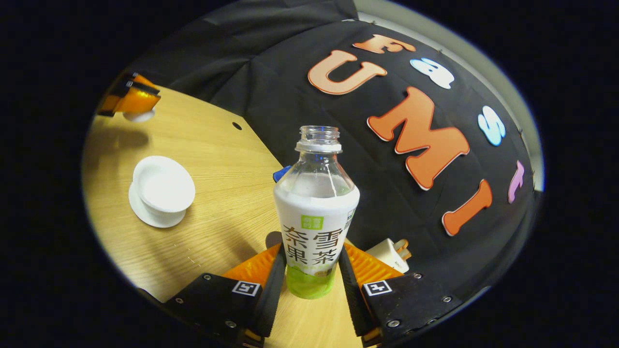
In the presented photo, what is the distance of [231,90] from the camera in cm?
55.3

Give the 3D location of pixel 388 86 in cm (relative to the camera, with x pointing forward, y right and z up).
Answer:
(44.6, 30.3, 40.4)

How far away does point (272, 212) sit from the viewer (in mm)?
354

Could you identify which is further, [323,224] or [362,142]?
[362,142]

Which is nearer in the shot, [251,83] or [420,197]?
[420,197]

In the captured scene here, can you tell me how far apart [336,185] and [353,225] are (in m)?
0.512

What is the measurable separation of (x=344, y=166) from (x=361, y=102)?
280mm

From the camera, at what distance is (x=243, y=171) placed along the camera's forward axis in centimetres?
39.9

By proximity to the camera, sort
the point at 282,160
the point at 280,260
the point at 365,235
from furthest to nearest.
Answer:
1. the point at 282,160
2. the point at 365,235
3. the point at 280,260

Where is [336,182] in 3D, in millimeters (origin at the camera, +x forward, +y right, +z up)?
(87, 15, -3)

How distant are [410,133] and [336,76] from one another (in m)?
0.391

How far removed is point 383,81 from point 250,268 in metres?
0.707

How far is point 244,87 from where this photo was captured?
549 mm

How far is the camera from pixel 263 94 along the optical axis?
1.878 ft

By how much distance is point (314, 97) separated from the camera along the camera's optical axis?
0.543m

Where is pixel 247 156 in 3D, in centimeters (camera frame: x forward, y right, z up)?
(48.5, -21.0, 8.4)

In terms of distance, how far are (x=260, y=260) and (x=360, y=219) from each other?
0.482 metres

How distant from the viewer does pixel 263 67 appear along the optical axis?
49.6 centimetres

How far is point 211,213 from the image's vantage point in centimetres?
21.8

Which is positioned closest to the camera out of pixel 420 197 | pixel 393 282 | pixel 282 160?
pixel 393 282

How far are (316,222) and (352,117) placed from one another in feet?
1.718

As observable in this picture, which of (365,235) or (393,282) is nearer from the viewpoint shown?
(393,282)

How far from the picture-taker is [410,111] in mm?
424
